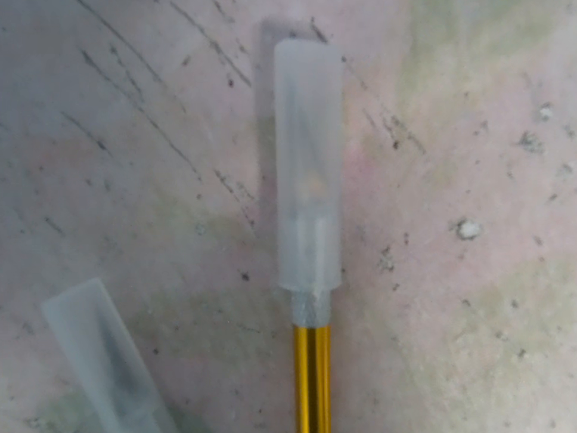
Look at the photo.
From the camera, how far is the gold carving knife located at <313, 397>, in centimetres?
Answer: The gold carving knife located at <313, 397> sits about 8.1 centimetres away.
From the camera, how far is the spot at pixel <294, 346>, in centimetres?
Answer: The spot at pixel <294, 346> sits about 8.3 centimetres away.
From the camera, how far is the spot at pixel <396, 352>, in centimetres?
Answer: The spot at pixel <396, 352> sits about 8.2 centimetres away.
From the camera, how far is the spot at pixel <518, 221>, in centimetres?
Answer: The spot at pixel <518, 221> sits about 7.8 centimetres away.
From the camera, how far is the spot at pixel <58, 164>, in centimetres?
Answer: The spot at pixel <58, 164> sits about 8.2 centimetres away.
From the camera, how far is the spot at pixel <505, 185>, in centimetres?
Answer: The spot at pixel <505, 185> sits about 7.7 centimetres away.
